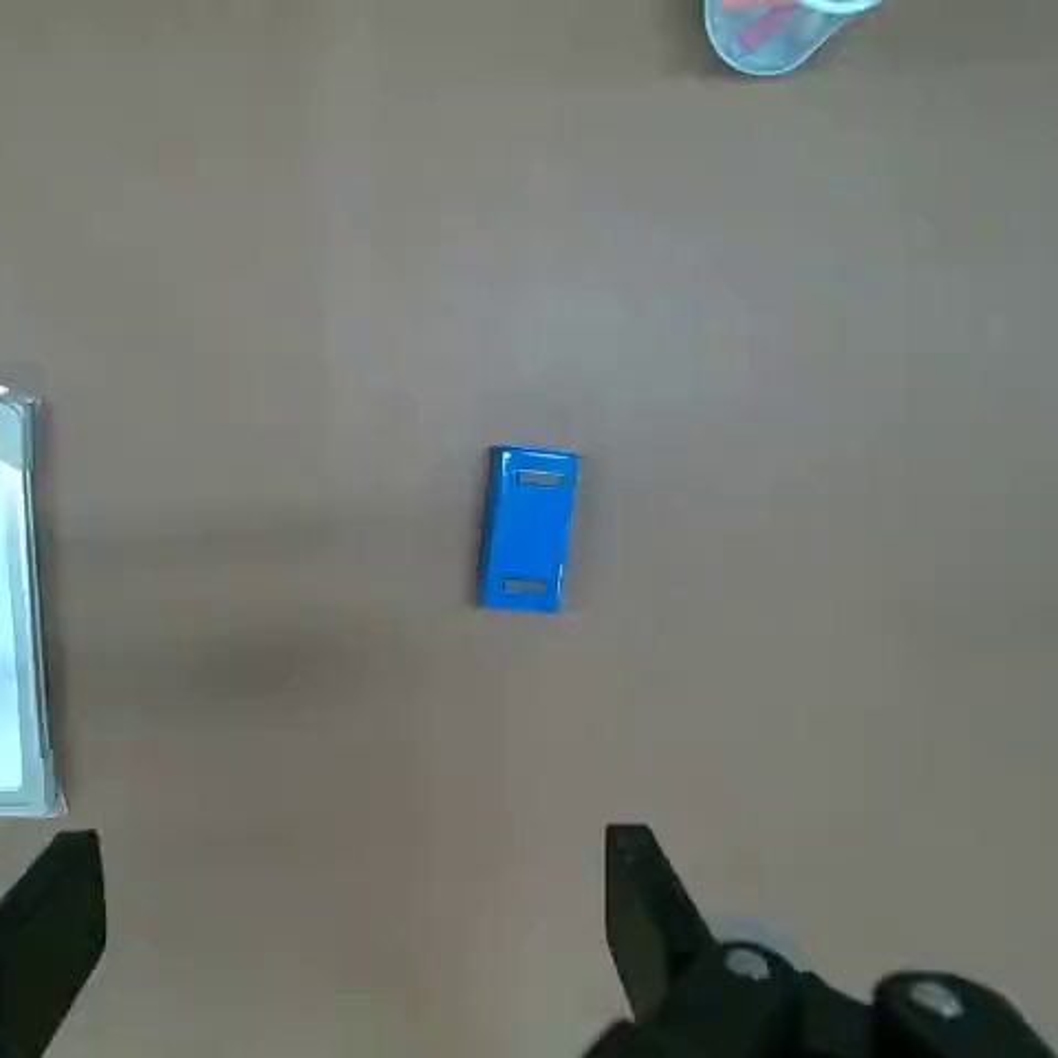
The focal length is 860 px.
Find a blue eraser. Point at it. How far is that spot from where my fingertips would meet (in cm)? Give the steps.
Where the fingertips would meet: pixel (361, 832), depth ≈ 15.6 cm
Blue eraser: pixel (530, 479), depth ≈ 55.6 cm
Ahead = object depth - fingertip depth = 55.6 - 15.6 = 40.0 cm
Right of the fingertips ≈ 8.8 cm
Down from the fingertips ≈ -8.9 cm
Straight-line distance = √(ahead² + right² + down²) = √(40.0² + 8.8² + (-8.9)²) = 41.9 cm
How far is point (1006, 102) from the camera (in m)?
0.557
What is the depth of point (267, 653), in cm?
60.9
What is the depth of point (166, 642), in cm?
60.9
